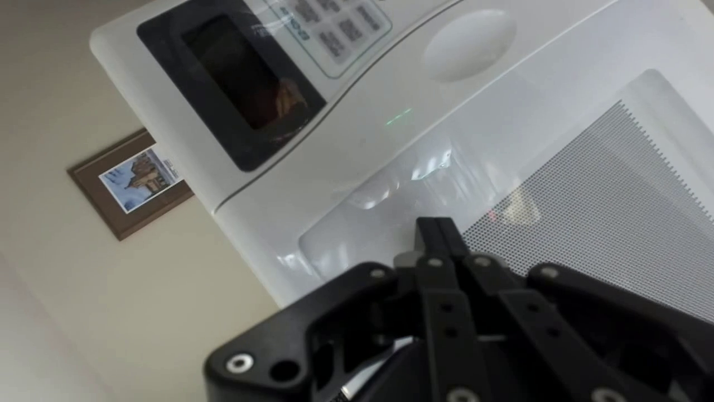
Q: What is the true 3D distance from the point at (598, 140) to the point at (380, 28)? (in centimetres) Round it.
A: 14 cm
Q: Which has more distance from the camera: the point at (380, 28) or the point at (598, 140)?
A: the point at (598, 140)
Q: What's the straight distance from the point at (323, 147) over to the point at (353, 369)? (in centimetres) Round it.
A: 10 cm
